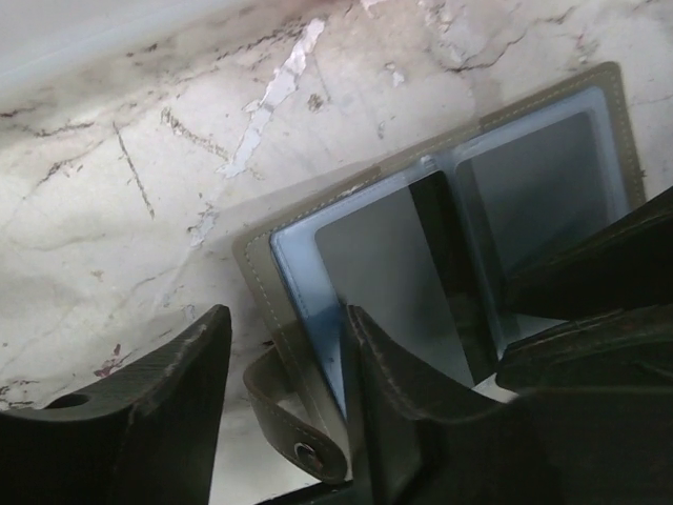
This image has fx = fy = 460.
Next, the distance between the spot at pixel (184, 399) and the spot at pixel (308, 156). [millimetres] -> 94 millimetres.
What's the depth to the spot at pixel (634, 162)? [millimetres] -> 191 millimetres.
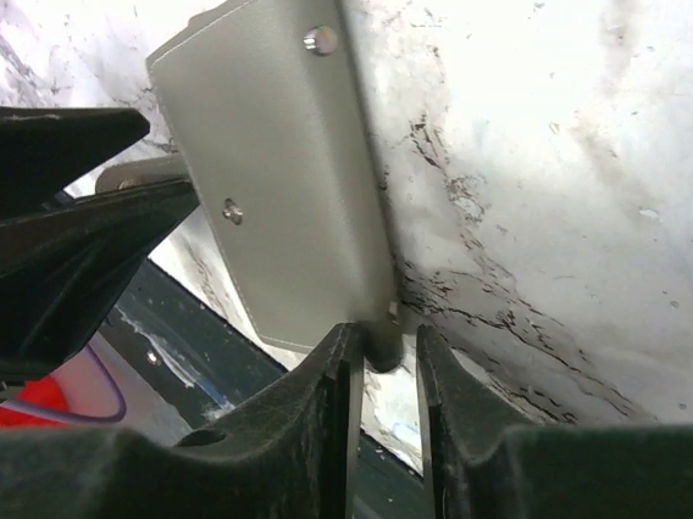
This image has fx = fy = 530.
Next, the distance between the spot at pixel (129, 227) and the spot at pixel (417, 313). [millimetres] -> 103 millimetres.
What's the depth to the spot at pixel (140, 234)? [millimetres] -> 195 millimetres.
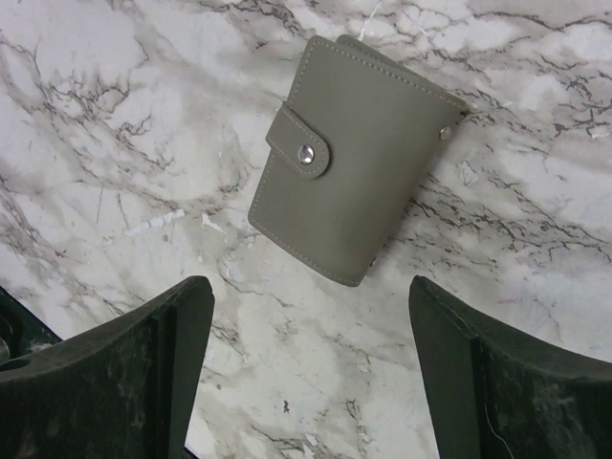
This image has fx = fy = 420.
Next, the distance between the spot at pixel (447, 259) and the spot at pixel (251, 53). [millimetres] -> 155 millimetres.
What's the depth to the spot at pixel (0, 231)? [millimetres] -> 372 millimetres.
